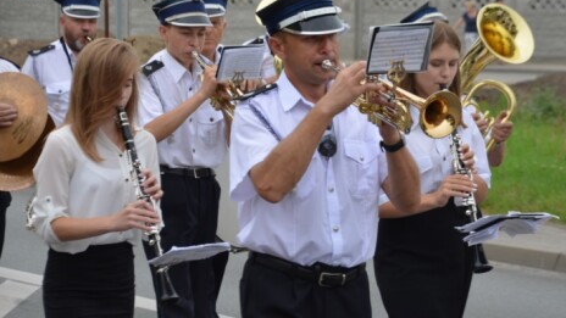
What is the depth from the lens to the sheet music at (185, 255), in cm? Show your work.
Opposite edges: (148, 260), (230, 244)
Real size parallel to the image plane ~ 29.4 cm
Apparent size = sqrt((230 - 148)**2 + (260 - 244)**2) = 84 px
Focal length ~ 1970 px
Depth = focal length * real size / apparent size = 1970 * 29.4 / 84 = 689.5 cm
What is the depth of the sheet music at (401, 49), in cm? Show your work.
Opposite edges: (368, 49), (430, 49)
Real size parallel to the image plane ~ 19.3 cm
Apparent size = 430 - 368 = 62 px
Depth = focal length * real size / apparent size = 1970 * 19.3 / 62 = 613.2 cm
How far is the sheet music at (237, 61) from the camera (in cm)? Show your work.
Opposite edges: (217, 63), (263, 63)
Real size parallel to the image plane ~ 23.0 cm
Apparent size = 263 - 217 = 46 px
Depth = focal length * real size / apparent size = 1970 * 23.0 / 46 = 985.0 cm
